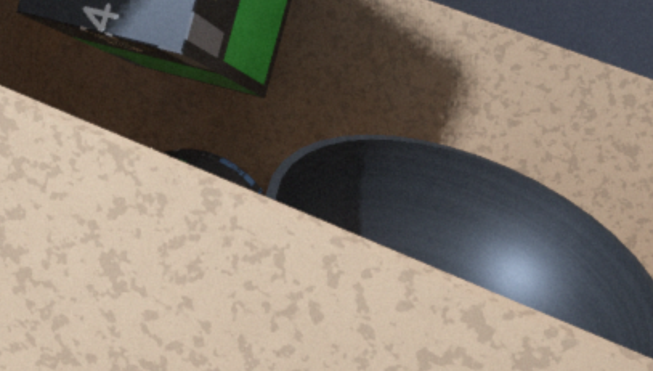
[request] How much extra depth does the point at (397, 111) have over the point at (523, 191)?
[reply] Something like 116 millimetres.
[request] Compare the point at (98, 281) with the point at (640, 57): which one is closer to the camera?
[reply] The point at (98, 281) is closer to the camera.
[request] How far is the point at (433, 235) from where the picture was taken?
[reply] Close to 363 millimetres.
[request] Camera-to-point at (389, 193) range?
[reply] It's roughly 359 millimetres from the lens.
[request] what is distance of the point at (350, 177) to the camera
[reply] About 349 millimetres.
